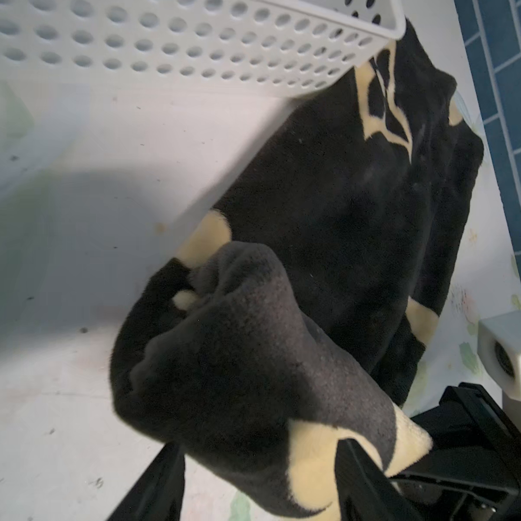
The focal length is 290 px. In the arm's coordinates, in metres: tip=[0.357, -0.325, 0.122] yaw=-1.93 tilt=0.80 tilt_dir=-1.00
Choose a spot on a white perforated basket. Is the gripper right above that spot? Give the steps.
White perforated basket: at (280, 47)
Where the gripper would land: (177, 376)
Error right in the image ≈ 0.037 m
Error up in the image ≈ 0.184 m
Image right, in the arm's axes = (cos(yaw), sin(yaw)) = (cos(-1.93), sin(-1.93)) = (-0.352, -0.936)
Image up, in the arm's axes = (-sin(yaw), cos(yaw)) = (0.936, -0.352)
Move = error right × image right + error up × image up = 0.037 × (-0.352, -0.936) + 0.184 × (0.936, -0.352) = (0.159, -0.099) m
Goal = tip + move = (0.357, -0.325) + (0.159, -0.099) = (0.516, -0.424) m
Length of the move = √(0.159² + (-0.099)²) = 0.187 m
Lined up (within 0.02 m)? 0.187 ≥ 0.02, so no
